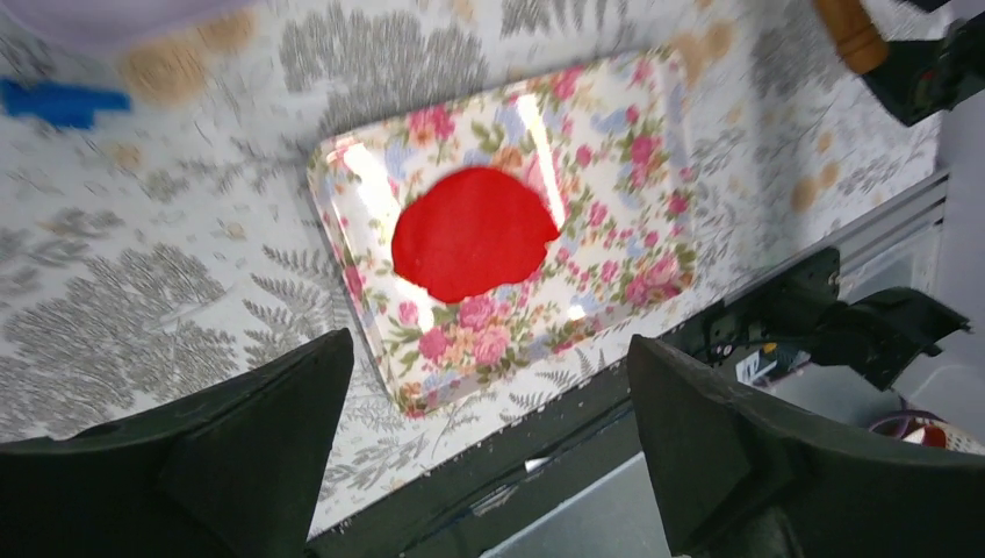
> If I wanted my jaws lined up with the red dough, how far would I slide sideways?
left: 0.01 m
> Is the wooden roller less than 0.69 m away from the gripper tips or not?
[1] Yes
[2] No
1
> In the direction the gripper is pointing, how far off is the red dough?
[1] 0.18 m
[2] 0.33 m
1
